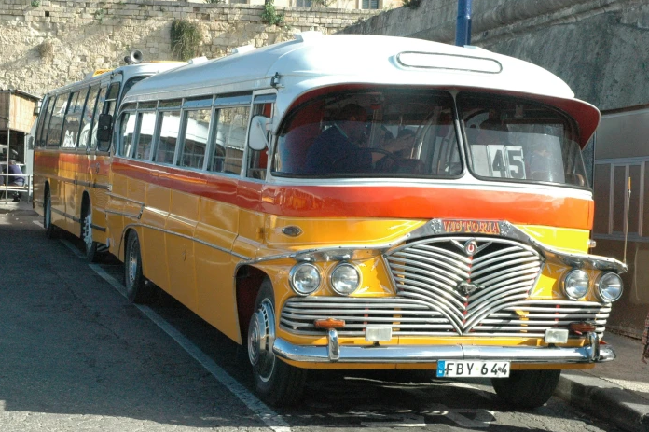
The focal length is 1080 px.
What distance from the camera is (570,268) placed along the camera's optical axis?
6619 mm

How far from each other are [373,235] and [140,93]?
565 centimetres

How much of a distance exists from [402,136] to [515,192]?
78cm

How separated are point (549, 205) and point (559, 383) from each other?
166 centimetres

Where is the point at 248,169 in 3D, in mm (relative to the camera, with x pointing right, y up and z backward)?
(-512, 315, -7266)

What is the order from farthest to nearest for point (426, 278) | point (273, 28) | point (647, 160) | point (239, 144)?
1. point (273, 28)
2. point (647, 160)
3. point (239, 144)
4. point (426, 278)

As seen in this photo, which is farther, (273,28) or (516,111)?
(273,28)

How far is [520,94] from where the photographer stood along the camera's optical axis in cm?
685

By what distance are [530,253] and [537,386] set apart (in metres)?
1.12

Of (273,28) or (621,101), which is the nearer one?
(621,101)

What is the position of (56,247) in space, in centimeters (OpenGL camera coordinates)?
(-423, -50, -1705)

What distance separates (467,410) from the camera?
23.4 ft

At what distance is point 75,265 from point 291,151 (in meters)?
8.52

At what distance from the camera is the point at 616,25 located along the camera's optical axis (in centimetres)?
1372

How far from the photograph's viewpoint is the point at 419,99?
671 centimetres

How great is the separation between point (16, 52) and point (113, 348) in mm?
49469

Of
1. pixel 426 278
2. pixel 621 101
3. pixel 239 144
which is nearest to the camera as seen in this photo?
pixel 426 278

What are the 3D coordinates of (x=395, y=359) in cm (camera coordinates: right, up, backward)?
(41, -82, -616)

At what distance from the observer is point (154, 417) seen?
655 cm

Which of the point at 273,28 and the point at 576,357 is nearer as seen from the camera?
the point at 576,357

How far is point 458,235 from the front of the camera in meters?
6.35

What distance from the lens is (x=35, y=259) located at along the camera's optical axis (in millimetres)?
15131

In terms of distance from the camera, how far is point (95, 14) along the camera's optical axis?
180 feet
